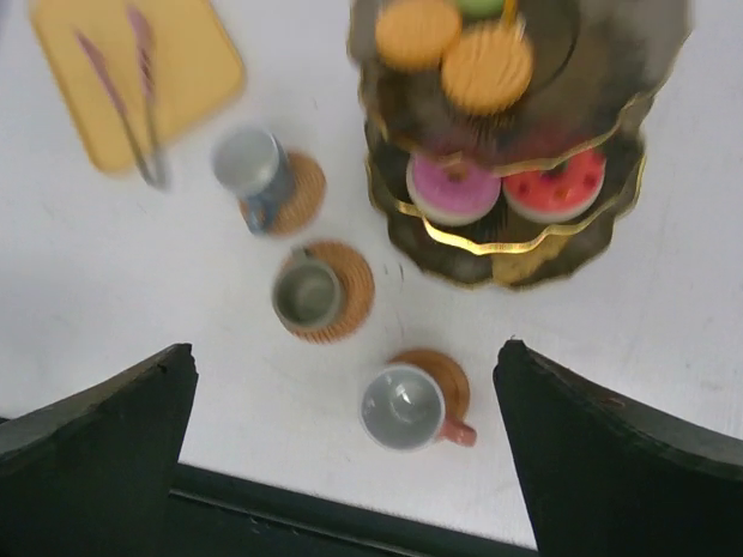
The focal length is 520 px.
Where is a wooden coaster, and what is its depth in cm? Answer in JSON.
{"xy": [300, 210], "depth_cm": 56.0}
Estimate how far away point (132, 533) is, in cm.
10.6
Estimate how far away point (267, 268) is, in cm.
56.2
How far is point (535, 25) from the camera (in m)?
0.283
